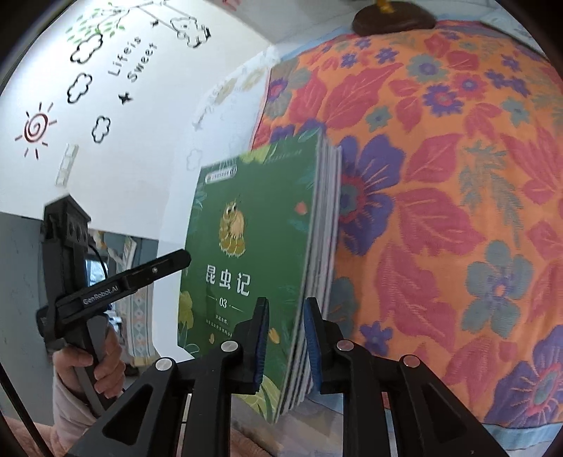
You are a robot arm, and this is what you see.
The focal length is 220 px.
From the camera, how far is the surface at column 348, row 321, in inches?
That's 5.9 inches.
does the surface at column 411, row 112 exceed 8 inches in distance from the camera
No
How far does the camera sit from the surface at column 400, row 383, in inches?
Looks like 2.4 inches.
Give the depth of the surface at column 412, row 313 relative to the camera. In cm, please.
11.9 centimetres from the camera.
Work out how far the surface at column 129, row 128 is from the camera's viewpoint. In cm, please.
97.3 centimetres from the camera.
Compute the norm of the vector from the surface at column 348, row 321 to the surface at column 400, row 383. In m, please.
I get 0.090 metres.
